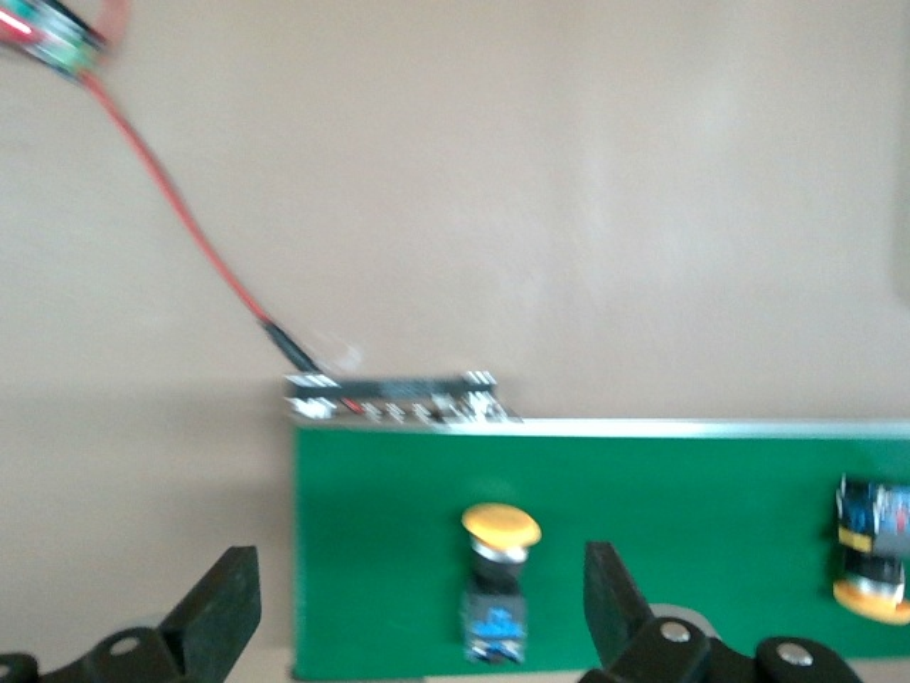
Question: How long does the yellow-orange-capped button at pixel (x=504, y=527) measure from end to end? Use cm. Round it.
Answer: Estimated 4 cm.

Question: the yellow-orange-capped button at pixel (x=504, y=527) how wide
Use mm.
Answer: About 26 mm across.

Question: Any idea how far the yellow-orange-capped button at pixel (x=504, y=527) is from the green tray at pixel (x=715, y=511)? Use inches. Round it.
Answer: roughly 5 in

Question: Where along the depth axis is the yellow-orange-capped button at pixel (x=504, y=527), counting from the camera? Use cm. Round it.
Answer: The camera is 31 cm from the yellow-orange-capped button at pixel (x=504, y=527).

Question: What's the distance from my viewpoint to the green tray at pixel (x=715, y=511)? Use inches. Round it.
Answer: Around 13 in.

